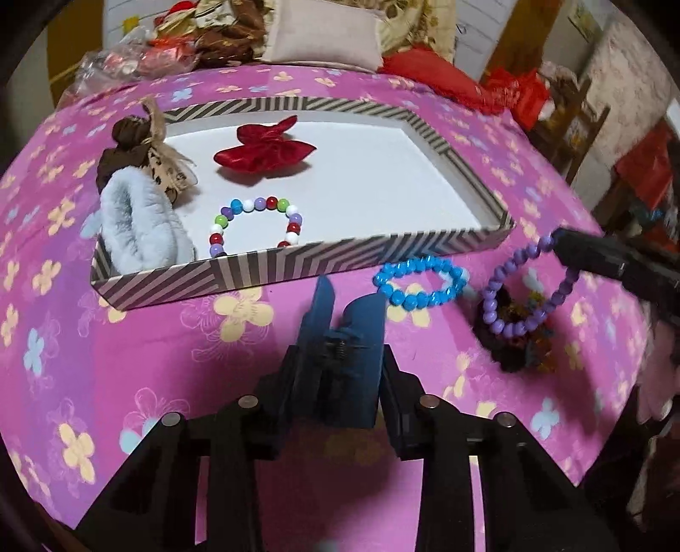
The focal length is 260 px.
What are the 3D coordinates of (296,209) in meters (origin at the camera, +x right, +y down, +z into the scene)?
(-0.033, -0.057, 0.188)

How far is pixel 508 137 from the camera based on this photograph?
52.1cm

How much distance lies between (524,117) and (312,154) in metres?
1.212

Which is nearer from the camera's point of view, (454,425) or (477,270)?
(454,425)

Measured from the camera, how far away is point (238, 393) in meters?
0.125

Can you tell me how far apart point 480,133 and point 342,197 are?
466 mm

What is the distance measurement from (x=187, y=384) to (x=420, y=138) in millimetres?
361

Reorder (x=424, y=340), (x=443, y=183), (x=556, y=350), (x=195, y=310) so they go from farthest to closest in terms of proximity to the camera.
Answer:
1. (x=443, y=183)
2. (x=556, y=350)
3. (x=424, y=340)
4. (x=195, y=310)

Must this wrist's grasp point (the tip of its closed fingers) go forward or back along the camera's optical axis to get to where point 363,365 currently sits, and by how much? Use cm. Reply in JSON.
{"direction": "back", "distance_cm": 2.8}

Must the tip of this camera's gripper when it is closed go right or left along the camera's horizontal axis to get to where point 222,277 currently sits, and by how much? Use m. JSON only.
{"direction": "left", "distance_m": 0.065}

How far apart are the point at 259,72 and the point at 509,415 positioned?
64.4cm

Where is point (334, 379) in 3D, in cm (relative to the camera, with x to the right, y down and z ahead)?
(-0.2, 3.9, 10.3)

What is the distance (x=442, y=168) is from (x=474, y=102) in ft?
1.881

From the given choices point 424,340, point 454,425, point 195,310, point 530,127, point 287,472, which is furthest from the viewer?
point 530,127

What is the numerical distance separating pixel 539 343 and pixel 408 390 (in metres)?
0.166

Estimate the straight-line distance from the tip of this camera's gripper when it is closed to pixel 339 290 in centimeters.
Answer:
5.1

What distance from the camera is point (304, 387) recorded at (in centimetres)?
9.5

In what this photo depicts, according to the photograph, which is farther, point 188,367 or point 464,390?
point 464,390

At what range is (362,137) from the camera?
0.283m

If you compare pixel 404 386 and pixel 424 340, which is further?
pixel 424 340

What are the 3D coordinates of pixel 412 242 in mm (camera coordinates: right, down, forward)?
(47, -28, 166)

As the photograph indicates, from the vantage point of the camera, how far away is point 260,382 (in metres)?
0.088

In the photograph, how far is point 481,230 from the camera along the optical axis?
0.598ft

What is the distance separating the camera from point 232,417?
0.222 feet

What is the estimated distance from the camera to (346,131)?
0.928ft

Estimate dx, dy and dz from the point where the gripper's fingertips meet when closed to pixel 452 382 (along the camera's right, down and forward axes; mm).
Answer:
(75, 30, 23)

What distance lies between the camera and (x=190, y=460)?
0.056 metres
